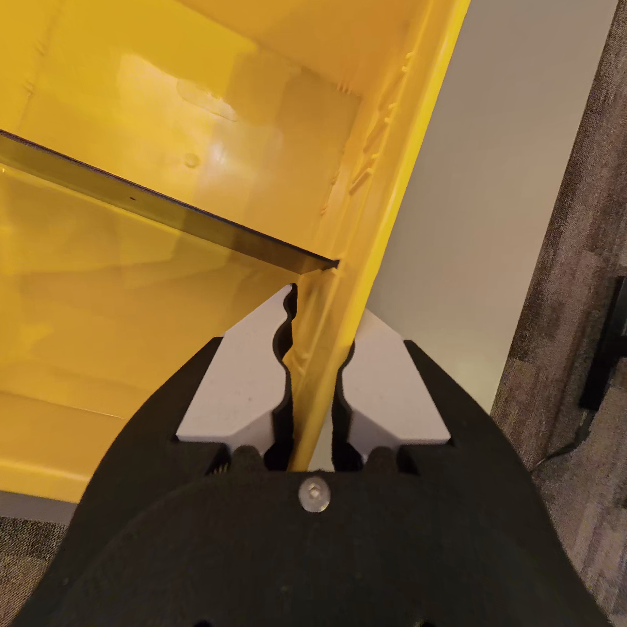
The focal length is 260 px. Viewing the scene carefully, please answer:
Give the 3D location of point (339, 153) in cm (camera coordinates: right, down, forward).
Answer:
(1.8, -11.3, 18.6)

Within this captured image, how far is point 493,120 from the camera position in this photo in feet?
0.677

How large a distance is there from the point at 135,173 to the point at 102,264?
0.200 ft

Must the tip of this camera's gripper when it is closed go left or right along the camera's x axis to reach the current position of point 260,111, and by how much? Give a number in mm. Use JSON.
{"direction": "left", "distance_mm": 36}

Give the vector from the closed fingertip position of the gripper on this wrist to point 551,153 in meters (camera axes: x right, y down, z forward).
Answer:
(0.195, -0.116, 0.064)

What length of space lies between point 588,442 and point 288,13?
1716 millimetres

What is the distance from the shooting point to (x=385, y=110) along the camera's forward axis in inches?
4.87

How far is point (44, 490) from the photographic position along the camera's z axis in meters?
0.129

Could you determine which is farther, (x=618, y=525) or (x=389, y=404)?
(x=618, y=525)

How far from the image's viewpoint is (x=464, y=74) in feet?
0.657

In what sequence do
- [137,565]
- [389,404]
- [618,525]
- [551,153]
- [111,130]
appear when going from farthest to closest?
1. [618,525]
2. [551,153]
3. [111,130]
4. [389,404]
5. [137,565]

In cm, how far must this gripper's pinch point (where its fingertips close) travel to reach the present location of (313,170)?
9.1

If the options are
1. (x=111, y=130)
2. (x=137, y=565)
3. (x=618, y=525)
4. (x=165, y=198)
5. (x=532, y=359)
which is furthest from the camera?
(x=618, y=525)

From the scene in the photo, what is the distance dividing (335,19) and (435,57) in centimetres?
9.5

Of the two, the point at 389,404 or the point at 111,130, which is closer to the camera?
the point at 389,404

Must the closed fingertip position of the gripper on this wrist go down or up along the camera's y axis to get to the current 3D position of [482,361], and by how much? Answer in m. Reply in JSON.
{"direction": "down", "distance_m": 0.055}

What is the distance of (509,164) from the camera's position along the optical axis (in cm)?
21.1

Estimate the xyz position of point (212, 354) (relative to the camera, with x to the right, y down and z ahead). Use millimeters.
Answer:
(-33, 14, 87)

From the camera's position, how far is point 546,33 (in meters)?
0.209

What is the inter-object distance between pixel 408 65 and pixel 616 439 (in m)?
1.792

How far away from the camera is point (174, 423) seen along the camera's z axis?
6.6 cm

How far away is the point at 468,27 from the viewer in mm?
199

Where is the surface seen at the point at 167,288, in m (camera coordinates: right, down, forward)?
(-0.097, -0.017, 0.174)

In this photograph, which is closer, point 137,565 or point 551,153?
point 137,565

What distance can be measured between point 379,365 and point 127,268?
171 mm

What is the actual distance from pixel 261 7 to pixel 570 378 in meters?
1.506

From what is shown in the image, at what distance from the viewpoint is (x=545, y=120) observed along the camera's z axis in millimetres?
214
